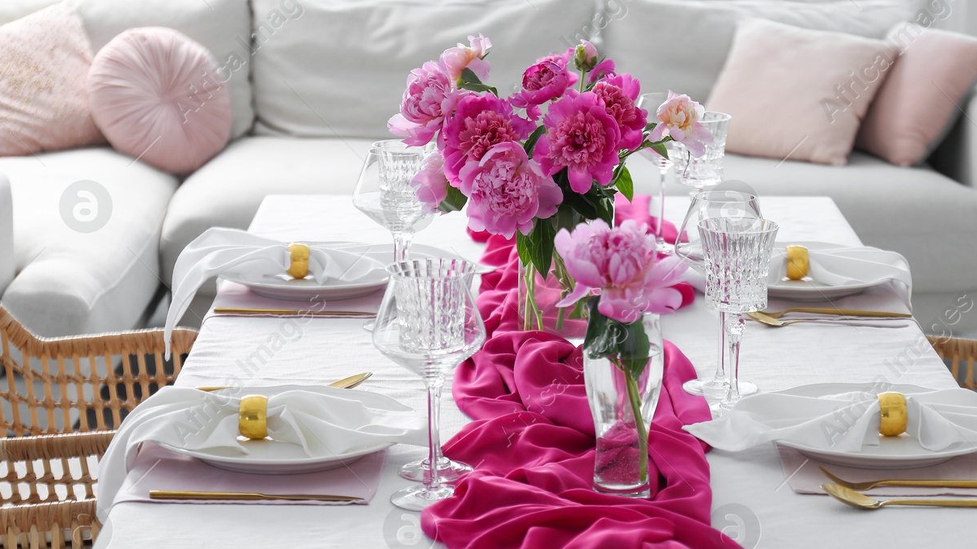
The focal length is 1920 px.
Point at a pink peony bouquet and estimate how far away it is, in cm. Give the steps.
Position in the image: (533, 146)
Opposite edges: (388, 128), (699, 154)
Size in the image = √((699 - 388)² + (154 - 128)²) = 312 px
Actual size ≈ 34.8 cm
Distance = focal length · actual size / size in the image = 1920 · 34.8 / 312 = 214.2 cm
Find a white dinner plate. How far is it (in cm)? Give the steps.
Position in the image: (291, 453)
Opposite edges: (159, 445), (403, 437)
Size in the image = √((403 - 159)² + (445 - 437)²) = 244 px
Actual size ≈ 26.1 cm
Distance = focal length · actual size / size in the image = 1920 · 26.1 / 244 = 205.4 cm
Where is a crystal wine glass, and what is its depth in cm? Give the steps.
Position in the image: (430, 341)
Opposite edges: (422, 507), (430, 259)
Size in the image = √((430 - 422)² + (507 - 259)²) = 248 px
Actual size ≈ 25.5 cm
Distance = focal length · actual size / size in the image = 1920 · 25.5 / 248 = 197.4 cm
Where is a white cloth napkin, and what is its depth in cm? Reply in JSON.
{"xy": [864, 419], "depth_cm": 212.3}
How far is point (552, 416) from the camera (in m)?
2.151
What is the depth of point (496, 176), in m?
2.094
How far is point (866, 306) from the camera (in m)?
2.638
